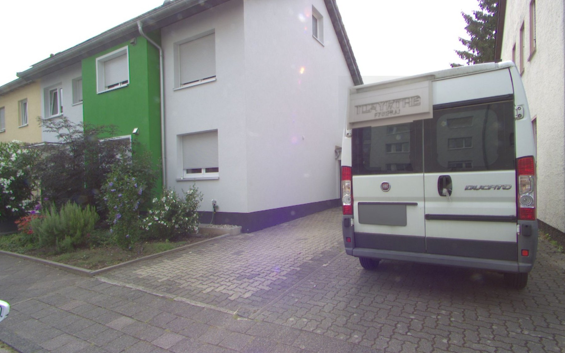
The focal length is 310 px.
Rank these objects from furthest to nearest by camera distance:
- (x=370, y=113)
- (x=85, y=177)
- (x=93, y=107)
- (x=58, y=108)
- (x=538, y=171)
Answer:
(x=58, y=108), (x=93, y=107), (x=85, y=177), (x=370, y=113), (x=538, y=171)

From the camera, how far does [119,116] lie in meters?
9.98

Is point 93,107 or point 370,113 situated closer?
point 370,113

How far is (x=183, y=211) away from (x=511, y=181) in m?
6.22

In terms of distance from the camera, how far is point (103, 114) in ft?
34.2

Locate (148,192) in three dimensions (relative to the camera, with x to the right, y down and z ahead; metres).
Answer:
(-3.38, 0.40, 7.76)

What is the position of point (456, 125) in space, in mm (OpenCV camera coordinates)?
(1866, -526, 3318)

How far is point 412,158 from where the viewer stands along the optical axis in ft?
11.5

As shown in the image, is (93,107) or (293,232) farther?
(93,107)

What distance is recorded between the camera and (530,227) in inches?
114

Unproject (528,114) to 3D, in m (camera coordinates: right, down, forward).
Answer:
(2.41, -0.58, 3.04)

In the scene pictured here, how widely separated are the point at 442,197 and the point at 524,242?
818 millimetres

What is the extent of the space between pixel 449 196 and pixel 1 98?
21.2 m

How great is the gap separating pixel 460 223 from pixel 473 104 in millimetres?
1212

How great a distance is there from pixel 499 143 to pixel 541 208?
2.32ft

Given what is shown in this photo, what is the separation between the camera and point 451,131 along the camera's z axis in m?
3.35

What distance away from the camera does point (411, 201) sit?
360cm

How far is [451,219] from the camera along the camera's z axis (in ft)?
10.9

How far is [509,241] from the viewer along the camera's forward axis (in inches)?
122

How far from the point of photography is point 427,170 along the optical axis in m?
3.46

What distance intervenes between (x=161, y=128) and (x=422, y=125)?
808 cm

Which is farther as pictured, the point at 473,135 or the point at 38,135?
the point at 38,135

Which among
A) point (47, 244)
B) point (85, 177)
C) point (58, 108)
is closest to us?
point (47, 244)
